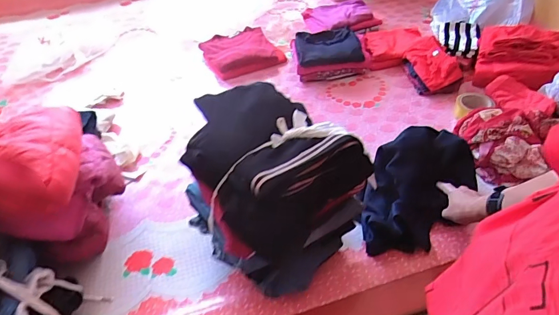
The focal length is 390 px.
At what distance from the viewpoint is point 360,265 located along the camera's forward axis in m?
0.785

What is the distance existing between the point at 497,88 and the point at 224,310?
981mm

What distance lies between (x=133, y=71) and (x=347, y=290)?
1064mm

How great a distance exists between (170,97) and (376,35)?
75.2 cm

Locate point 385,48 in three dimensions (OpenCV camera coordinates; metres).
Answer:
(0.363, -0.373, 1.337)

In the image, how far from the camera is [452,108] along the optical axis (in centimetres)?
114.2

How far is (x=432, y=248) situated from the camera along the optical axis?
805 millimetres

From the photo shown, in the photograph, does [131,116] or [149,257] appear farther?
[131,116]

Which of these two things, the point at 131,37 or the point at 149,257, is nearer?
the point at 149,257

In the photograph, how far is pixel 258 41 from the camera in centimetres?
140.0

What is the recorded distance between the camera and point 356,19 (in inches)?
57.14

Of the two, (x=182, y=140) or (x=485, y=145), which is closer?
(x=485, y=145)

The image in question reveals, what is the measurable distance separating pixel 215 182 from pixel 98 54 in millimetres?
1074

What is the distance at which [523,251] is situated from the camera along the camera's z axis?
0.260 metres

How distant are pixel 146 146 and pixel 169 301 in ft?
1.670

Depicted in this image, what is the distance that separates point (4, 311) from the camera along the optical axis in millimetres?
557

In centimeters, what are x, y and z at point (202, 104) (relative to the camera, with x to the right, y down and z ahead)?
(-13.0, -9.1, 66.2)

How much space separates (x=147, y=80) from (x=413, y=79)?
2.942 feet

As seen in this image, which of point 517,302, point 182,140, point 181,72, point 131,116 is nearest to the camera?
point 517,302

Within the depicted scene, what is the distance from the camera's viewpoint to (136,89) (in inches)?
52.02

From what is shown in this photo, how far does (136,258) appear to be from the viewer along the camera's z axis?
0.841 meters

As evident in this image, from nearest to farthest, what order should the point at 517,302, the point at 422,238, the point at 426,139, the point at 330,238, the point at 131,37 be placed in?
the point at 517,302, the point at 330,238, the point at 422,238, the point at 426,139, the point at 131,37

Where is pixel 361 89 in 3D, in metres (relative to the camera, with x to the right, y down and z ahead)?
(0.266, -0.218, 1.256)
